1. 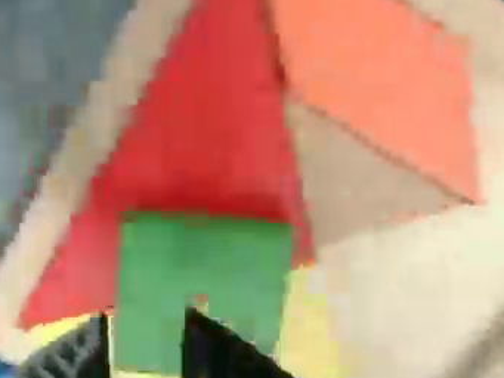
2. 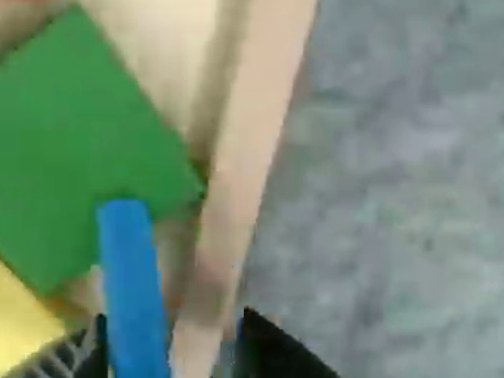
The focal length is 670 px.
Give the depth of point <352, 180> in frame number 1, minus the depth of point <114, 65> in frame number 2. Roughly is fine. 5cm
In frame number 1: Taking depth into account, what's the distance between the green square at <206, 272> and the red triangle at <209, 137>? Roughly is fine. 3cm
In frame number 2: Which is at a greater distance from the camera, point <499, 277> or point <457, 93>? point <499, 277>
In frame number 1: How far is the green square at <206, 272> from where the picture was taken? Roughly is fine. 14cm
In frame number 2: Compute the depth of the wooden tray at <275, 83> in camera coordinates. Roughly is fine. 11cm
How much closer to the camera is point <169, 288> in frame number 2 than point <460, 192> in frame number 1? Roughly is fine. 2cm
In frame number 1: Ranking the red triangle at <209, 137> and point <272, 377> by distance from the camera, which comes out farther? the red triangle at <209, 137>
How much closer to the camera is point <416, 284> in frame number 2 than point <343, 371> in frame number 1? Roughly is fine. 2cm
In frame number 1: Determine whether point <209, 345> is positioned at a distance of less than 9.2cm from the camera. nope
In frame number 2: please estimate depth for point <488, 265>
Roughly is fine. 14cm
